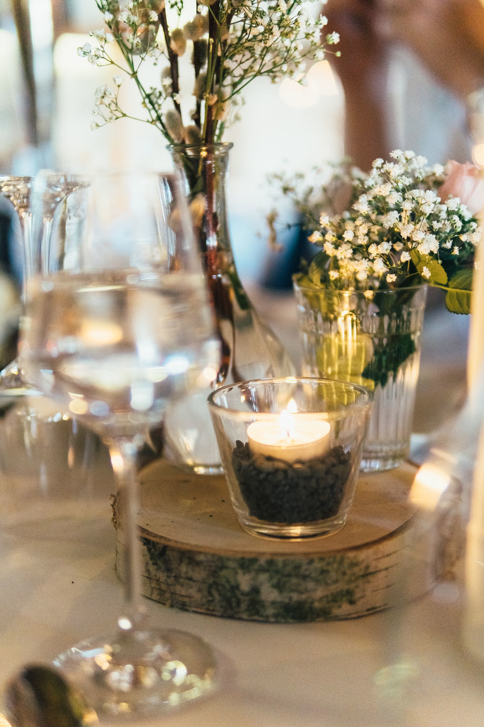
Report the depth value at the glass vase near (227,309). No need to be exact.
About 62 cm.
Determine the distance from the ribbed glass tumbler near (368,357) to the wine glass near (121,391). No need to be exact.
About 23 cm.
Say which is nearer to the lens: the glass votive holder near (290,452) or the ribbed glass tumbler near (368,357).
The glass votive holder.
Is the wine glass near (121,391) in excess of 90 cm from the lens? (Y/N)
N.
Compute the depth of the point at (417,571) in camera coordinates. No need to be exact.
About 51 cm.
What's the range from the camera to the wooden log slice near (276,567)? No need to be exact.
About 49 cm.
